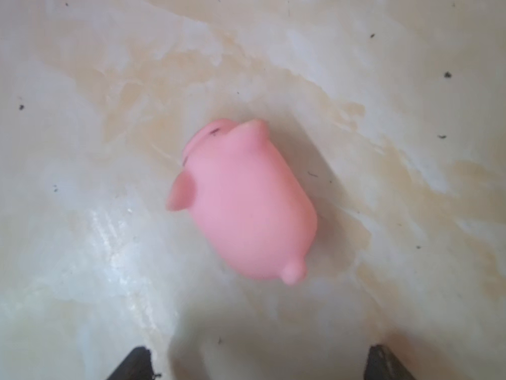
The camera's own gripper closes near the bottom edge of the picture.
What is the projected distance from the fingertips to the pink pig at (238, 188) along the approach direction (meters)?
0.015 meters
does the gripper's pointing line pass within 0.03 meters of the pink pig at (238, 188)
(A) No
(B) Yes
A
